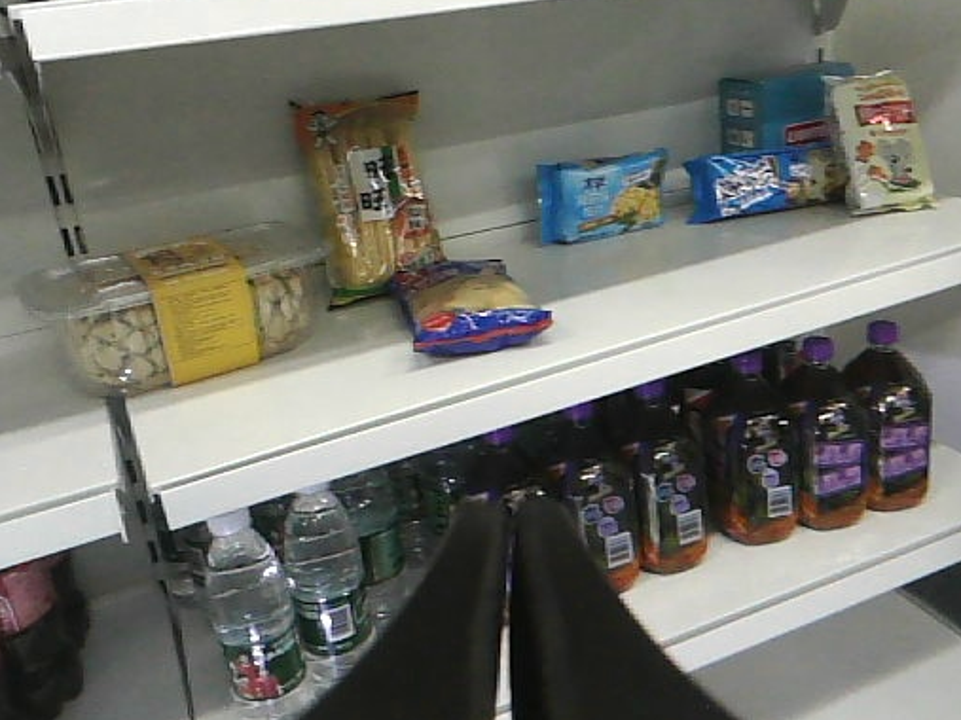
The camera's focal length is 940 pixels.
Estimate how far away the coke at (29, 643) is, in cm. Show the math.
Physical span ≈ 6.4 cm
Endpoints: (2, 651), (68, 633)
Apparent span = √((68 − 2)² + (651 − 633)²) = 68 px
Depth = focal length × physical span ÷ apparent span = 940 × 6.4 ÷ 68 = 88.5 cm
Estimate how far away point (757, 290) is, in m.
0.839
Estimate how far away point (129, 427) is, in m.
0.732
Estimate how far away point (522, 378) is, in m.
0.718
